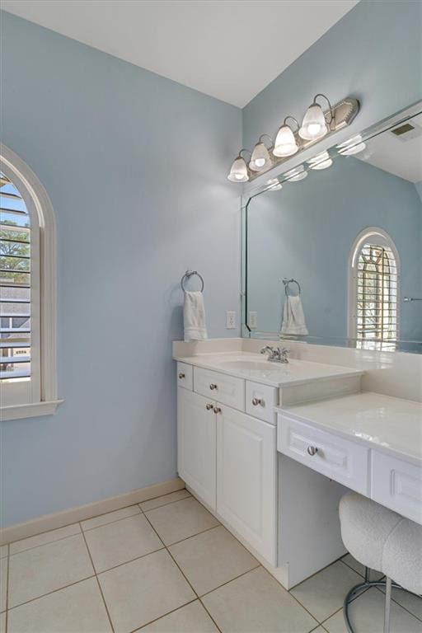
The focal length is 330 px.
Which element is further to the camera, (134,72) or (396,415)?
(134,72)

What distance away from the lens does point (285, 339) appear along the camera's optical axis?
2016mm

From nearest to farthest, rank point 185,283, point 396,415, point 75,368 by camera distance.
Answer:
point 396,415 < point 75,368 < point 185,283

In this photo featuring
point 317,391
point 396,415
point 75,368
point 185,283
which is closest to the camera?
point 396,415

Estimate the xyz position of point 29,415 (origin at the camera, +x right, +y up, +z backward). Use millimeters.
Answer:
(-931, -509, -1665)

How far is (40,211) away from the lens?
1697 mm

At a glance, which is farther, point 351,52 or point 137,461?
point 137,461

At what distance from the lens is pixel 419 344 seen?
133 centimetres

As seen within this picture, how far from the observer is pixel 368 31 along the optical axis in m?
1.51

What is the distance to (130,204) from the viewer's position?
195cm

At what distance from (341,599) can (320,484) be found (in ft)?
1.38

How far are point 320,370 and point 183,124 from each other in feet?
5.79

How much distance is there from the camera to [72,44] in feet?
5.80

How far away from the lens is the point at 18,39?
1.64m

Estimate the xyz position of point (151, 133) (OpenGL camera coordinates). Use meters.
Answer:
(-0.37, 1.13, -2.01)

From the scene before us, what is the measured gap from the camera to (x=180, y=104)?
2.12m

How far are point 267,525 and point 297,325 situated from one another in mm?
1043

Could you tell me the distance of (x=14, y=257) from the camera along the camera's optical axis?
164 centimetres

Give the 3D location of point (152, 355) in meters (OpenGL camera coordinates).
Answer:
(-0.37, -0.24, -2.03)

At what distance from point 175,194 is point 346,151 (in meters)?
1.02

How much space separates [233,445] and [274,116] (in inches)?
78.5

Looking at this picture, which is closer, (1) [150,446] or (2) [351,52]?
(2) [351,52]

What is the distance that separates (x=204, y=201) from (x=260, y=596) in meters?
2.13
